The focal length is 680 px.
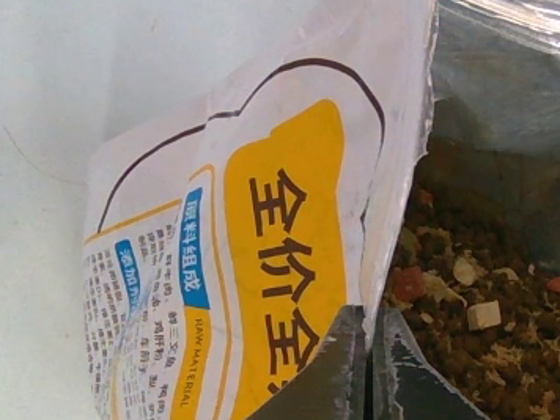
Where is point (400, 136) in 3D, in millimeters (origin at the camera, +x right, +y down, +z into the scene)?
(24, -15, 133)

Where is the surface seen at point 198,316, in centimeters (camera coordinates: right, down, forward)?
(-2.3, 3.2, 20.6)

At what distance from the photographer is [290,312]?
0.538ft

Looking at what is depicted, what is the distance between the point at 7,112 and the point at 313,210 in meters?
0.293

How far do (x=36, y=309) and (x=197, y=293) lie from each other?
19.3 centimetres

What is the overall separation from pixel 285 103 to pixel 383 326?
7.7 cm

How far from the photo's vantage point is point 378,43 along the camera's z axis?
149 mm

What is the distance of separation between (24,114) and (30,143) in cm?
1.8

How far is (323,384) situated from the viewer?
0.098 metres

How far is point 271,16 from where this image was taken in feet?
1.530

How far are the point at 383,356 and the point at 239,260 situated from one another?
84 millimetres

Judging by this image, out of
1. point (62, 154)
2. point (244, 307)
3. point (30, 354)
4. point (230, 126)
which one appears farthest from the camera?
point (62, 154)

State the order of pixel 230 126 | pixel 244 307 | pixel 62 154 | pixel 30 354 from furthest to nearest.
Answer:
pixel 62 154 > pixel 30 354 > pixel 230 126 > pixel 244 307

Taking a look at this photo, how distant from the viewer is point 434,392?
0.093 meters

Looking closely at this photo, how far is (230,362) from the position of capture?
185mm

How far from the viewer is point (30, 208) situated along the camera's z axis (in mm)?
388

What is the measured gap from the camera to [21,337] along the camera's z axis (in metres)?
0.365

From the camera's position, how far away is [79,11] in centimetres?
43.5

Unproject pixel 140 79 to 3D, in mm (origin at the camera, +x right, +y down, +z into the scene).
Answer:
(-82, -78, 429)

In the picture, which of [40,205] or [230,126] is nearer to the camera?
[230,126]

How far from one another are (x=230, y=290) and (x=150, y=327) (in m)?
0.057
